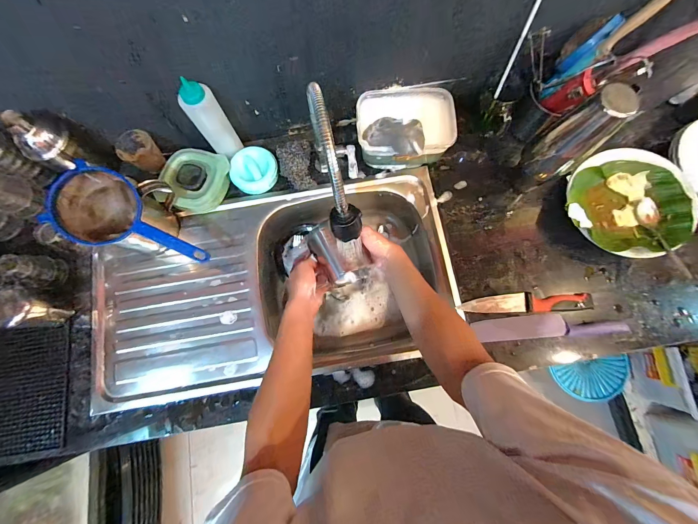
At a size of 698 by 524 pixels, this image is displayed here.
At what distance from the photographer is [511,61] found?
1.900 ft

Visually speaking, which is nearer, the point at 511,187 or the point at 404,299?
the point at 404,299

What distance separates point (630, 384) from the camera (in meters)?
1.187

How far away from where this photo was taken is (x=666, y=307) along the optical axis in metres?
0.615

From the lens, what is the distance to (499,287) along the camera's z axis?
0.628 meters

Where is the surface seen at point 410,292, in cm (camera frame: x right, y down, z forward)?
(10.3, 5.2, 50.5)

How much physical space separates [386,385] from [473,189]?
0.459 m

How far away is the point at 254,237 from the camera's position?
0.657m

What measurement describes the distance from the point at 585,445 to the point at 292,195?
0.614m

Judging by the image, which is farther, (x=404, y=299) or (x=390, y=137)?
(x=390, y=137)

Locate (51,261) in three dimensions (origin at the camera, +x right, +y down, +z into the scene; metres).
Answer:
(-0.612, -0.001, 0.622)

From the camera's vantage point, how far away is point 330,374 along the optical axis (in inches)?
23.76

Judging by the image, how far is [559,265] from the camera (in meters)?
0.641

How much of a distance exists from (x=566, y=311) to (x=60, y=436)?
40.15 inches

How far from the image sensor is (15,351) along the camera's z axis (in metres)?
0.758

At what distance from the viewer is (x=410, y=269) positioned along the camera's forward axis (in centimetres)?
52.3

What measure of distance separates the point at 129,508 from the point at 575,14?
1840mm

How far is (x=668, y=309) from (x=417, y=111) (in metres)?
0.655

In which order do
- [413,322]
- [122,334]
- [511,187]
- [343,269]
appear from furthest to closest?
[511,187]
[122,334]
[343,269]
[413,322]

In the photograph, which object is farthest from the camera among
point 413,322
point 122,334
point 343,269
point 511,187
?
point 511,187

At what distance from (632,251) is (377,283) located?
513 mm

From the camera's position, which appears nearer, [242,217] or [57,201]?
[57,201]

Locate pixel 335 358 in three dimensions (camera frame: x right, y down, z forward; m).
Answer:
(-0.033, 0.232, 0.728)
